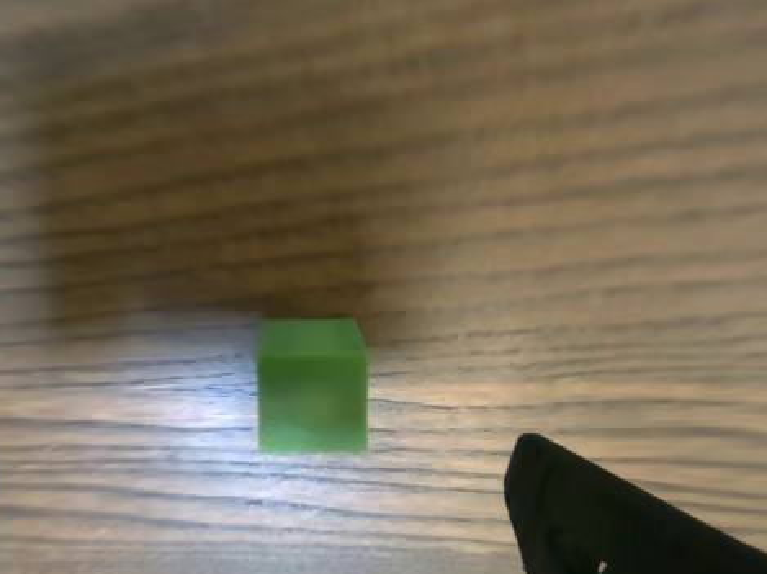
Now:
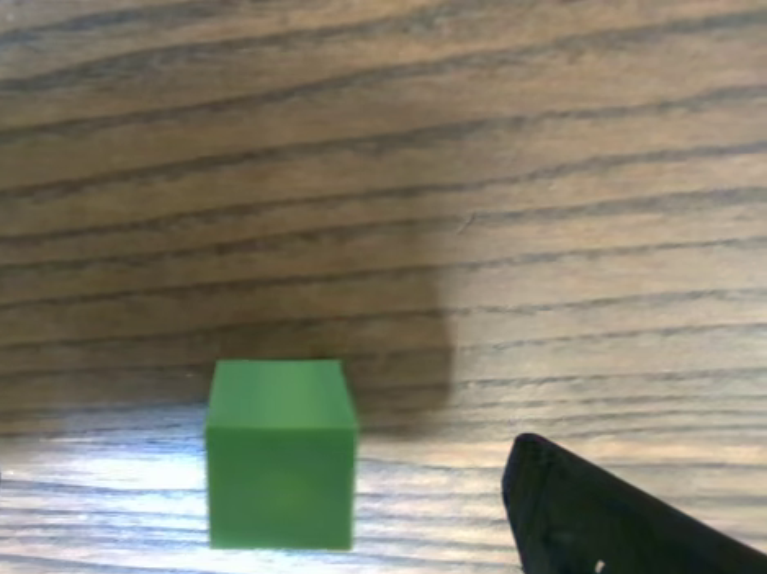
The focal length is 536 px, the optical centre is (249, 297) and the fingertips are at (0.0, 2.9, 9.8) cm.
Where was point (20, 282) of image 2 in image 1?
[112, 262]
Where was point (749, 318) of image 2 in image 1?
[675, 279]
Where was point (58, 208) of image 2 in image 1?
[141, 205]
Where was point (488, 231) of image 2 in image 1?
[465, 214]
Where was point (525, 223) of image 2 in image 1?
[494, 208]
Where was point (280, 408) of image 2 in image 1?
[311, 342]
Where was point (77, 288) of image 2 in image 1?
[154, 266]
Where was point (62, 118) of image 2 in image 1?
[145, 138]
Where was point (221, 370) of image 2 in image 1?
[265, 324]
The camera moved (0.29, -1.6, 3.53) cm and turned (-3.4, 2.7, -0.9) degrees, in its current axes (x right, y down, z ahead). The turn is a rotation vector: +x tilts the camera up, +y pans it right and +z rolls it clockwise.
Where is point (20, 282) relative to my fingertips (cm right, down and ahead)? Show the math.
Same point in image 1: (112, 262)
Lens distortion: small
Without the rotation = (112, 262) rotated by (3.4, -2.7, 0.9) degrees = (85, 227)
Shift in x = 85 - 20 = 65 px
Pixels from centre = 85 - 249 = -164 px
Depth = (focal length · move right - pixels from centre · move ahead) / shift = (536 · 0.29 - (-164) · 3.53) / 65 = (155.44 - (-578.92)) / 65 = 734.36 / 65 = 11.3 cm
Right of the camera = (x - centre x) · depth / focal length = (20 - 249) · 11.3 / 536 = -4.8 cm
Down from the camera = (y - centre y) · depth / focal length = (282 - 297) · 11.3 / 536 = -0.3 cm
Offset = (right, down, depth) - fingertips = (-4.8, -0.3, 11.3) - (0.0, 2.9, 9.8) = (-4.8, -3.2, 1.5) cm
Between the fingers? no
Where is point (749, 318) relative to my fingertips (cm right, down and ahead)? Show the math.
Same point in image 1: (675, 279)
Lens distortion: small
Without the rotation = (675, 279) rotated by (3.4, -2.7, 0.9) degrees = (637, 255)
Shift in x = 637 - 749 = -112 px
Pixels from centre = 637 - 249 = 388 px
Depth = (focal length · move right - pixels from centre · move ahead) / shift = (536 · 0.29 - 388 · 3.53) / (-112) = (155.44 - 1369.64) / (-112) = -1214.2 / (-112) = 10.8 cm
Right of the camera = (x - centre x) · depth / focal length = (749 - 249) · 10.8 / 536 = 10.1 cm
Down from the camera = (y - centre y) · depth / focal length = (318 - 297) · 10.8 / 536 = 0.4 cm
Offset = (right, down, depth) - fingertips = (10.1, 0.4, 10.8) - (0.0, 2.9, 9.8) = (10.1, -2.5, 1.0) cm
Between the fingers? no
